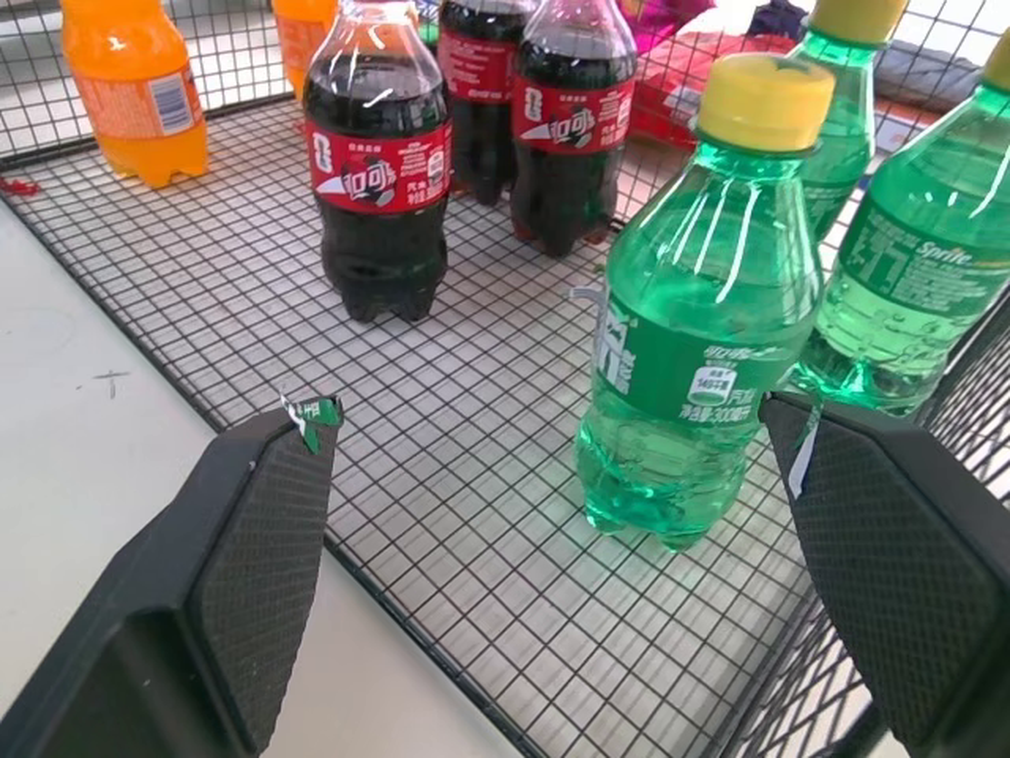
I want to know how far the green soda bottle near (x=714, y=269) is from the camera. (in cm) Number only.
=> 15.9
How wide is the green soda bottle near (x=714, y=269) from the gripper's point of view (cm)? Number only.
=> 5.8
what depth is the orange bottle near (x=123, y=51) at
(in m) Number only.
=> 0.328
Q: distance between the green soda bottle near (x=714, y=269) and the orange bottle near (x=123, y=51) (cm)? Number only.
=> 33.8
